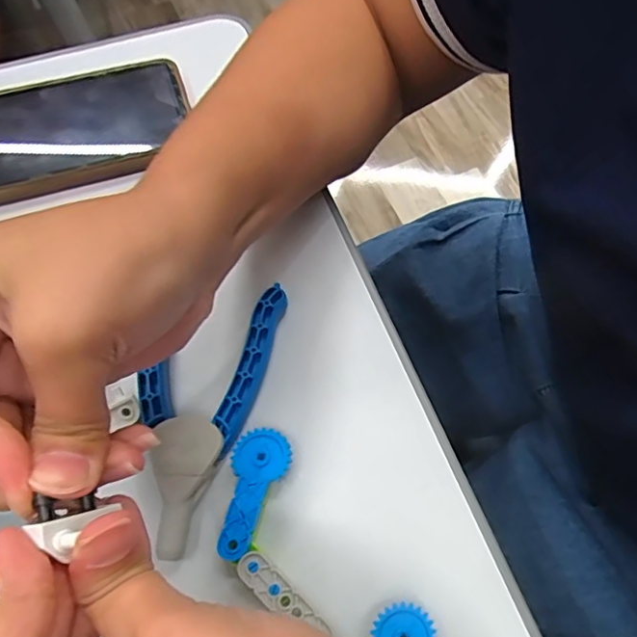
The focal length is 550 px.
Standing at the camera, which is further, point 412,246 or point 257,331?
point 412,246

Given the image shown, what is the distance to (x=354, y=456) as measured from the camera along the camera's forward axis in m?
0.26

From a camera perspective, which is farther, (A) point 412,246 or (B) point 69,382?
(A) point 412,246

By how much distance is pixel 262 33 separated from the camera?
28.2cm

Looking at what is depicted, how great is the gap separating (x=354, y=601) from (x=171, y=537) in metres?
0.08

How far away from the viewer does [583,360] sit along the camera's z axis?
32.1cm

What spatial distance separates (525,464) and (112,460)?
1.109 feet

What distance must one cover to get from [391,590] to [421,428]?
0.07 meters

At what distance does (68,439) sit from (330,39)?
0.23 meters

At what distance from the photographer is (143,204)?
193 millimetres

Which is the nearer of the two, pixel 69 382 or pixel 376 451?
pixel 69 382

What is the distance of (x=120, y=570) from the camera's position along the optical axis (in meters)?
0.15

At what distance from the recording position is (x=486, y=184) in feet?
3.46

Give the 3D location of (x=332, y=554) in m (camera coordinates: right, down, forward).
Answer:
(0.007, 0.105, 0.237)

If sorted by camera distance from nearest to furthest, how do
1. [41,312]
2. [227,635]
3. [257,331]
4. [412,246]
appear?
[227,635] < [41,312] < [257,331] < [412,246]

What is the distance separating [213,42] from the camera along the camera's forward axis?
0.41 meters

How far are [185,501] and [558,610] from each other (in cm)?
27.2

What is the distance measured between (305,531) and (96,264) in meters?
0.14

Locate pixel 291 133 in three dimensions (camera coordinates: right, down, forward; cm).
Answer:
(-1.0, -8.1, 25.4)

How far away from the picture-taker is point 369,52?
0.30m

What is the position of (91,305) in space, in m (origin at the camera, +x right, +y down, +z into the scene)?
(-0.061, -0.003, 0.160)

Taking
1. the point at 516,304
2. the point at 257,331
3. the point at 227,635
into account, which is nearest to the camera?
the point at 227,635

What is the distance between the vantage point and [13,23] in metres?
1.36
